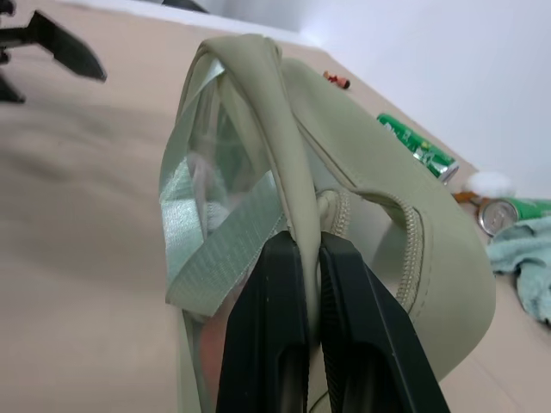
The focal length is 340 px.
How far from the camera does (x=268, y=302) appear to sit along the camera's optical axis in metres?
0.065

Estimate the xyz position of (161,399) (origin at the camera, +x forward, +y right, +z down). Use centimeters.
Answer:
(19.3, -6.3, 11.2)

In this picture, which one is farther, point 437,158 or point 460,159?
point 460,159

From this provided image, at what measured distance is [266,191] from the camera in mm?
112

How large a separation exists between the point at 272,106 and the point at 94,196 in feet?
0.766

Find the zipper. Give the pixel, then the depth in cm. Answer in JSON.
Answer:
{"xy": [414, 232], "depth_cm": 9.0}

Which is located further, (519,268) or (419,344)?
(519,268)

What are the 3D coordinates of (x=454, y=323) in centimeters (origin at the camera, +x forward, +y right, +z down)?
(8.7, 4.7, 3.1)

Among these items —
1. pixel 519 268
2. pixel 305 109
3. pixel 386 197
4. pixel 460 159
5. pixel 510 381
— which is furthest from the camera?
pixel 460 159

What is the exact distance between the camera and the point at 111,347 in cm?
20.5

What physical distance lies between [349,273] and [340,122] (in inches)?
2.81

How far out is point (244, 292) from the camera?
0.234 feet

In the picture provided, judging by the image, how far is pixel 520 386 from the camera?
0.288 metres

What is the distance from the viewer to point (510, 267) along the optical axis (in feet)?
1.289

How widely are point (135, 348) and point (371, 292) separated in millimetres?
188

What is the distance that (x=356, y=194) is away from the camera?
10.4 cm

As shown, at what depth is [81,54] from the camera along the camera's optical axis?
0.277m

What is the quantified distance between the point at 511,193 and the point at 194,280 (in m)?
0.550
